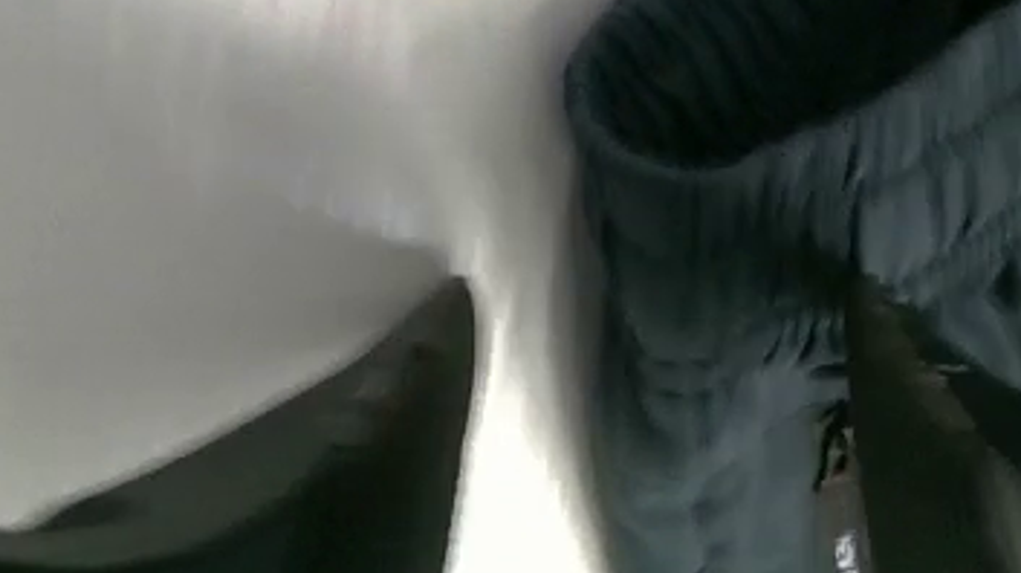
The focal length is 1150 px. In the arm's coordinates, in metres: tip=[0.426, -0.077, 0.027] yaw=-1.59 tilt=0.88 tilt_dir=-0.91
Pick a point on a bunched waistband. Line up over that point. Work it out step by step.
Bunched waistband: pixel (892, 128)
Going straight down, the gripper lands at: (636, 295)
Offset right in the image ~ 0.029 m
Offset up in the image ~ 0.022 m
Image right, in the arm's axes = (cos(yaw), sin(yaw)) = (cos(-1.59), sin(-1.59)) = (-0.019, -1.000)
Image up, in the arm's axes = (-sin(yaw), cos(yaw)) = (1.000, -0.019)
Move = offset right * image right + offset up * image up = 0.029 * (-0.019, -1.000) + 0.022 * (1.000, -0.019) = (0.021, -0.029) m
New position = tip + move = (0.426, -0.077) + (0.021, -0.029) = (0.447, -0.106) m
Distance to move = sqrt(0.021**2 + (-0.029)**2) = 0.036 m
Lined up before moving (within 0.02 m)? 0.036 >= 0.02, so no
